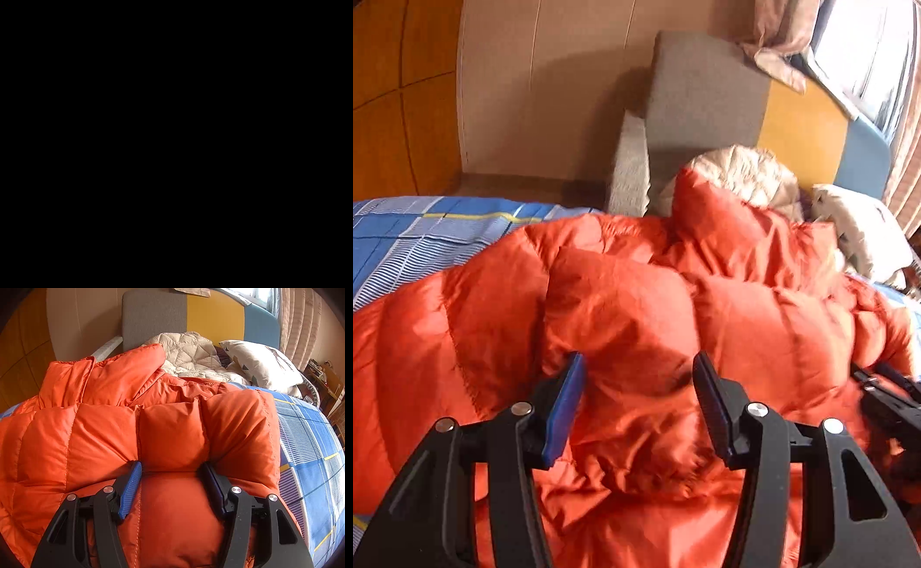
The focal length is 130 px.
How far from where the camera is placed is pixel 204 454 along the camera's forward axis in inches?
4.00

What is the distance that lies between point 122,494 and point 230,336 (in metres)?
0.92

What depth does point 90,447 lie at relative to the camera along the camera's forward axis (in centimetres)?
9.2

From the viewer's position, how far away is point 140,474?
10.1cm

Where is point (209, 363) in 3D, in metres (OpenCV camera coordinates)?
(0.172, -0.330, 0.555)

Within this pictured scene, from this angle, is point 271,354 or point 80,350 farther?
point 80,350

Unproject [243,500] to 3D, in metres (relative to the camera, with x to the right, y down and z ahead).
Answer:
(0.040, 0.038, 0.061)

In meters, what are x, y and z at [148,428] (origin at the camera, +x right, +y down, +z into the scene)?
(-0.019, -0.003, 0.105)

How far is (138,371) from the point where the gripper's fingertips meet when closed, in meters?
0.12

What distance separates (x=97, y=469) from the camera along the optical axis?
8.7 cm

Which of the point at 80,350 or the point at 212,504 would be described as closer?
the point at 212,504

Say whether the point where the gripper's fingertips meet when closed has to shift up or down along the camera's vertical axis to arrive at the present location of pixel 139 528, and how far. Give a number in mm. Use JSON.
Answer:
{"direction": "down", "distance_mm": 18}

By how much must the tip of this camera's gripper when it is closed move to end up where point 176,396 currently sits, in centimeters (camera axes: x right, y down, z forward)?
(0.3, -7.5, 1.2)

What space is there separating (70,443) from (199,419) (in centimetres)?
11.1

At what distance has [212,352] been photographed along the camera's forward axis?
0.56 meters

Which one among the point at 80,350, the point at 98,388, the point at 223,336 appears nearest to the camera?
the point at 98,388

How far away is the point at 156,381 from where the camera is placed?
0.535 ft

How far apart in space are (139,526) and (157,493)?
28 mm

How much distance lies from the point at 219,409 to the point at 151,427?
5.6cm

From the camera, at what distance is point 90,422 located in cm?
9.8

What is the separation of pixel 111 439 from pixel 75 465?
0.127 ft

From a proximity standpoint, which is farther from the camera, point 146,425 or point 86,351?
point 86,351

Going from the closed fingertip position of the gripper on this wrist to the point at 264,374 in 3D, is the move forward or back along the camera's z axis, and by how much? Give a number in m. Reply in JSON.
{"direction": "forward", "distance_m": 0.258}

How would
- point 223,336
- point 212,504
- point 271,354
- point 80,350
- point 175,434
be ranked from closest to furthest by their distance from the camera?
point 212,504
point 175,434
point 271,354
point 223,336
point 80,350

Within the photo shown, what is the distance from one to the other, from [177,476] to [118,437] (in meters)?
0.06

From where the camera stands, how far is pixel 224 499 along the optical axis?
65 mm

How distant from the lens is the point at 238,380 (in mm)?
412
